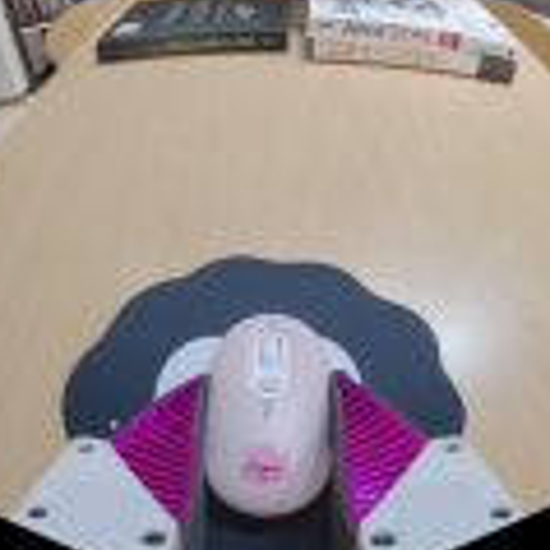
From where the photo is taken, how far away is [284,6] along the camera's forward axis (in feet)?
1.495

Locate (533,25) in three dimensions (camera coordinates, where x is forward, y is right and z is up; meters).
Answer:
(0.627, 0.590, 0.529)

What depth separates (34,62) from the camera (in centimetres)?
186.4

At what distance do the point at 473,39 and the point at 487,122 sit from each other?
122 millimetres

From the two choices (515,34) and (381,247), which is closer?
(381,247)

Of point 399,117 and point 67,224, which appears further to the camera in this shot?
point 399,117

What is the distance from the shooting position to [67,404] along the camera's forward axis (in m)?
0.201

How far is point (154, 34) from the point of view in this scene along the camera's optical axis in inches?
16.25

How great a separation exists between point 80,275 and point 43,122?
0.228 metres

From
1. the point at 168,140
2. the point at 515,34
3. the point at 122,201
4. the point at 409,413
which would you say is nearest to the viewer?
the point at 409,413

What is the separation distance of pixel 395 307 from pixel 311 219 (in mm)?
87

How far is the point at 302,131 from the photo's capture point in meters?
0.337

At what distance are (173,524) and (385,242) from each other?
228 millimetres

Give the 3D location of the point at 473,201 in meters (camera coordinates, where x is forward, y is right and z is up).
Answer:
(0.289, 0.157, 0.054)

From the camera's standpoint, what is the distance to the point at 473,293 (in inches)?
9.54

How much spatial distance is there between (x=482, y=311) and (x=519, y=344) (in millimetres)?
34

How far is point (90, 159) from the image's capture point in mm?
323

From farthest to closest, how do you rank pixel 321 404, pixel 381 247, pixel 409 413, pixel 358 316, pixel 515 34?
pixel 515 34 > pixel 381 247 > pixel 358 316 > pixel 409 413 > pixel 321 404

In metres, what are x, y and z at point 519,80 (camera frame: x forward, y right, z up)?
(0.411, 0.325, 0.241)

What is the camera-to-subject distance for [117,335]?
227 millimetres

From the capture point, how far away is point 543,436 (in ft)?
0.606

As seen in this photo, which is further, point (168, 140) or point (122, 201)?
point (168, 140)

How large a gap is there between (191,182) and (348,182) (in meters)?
0.121
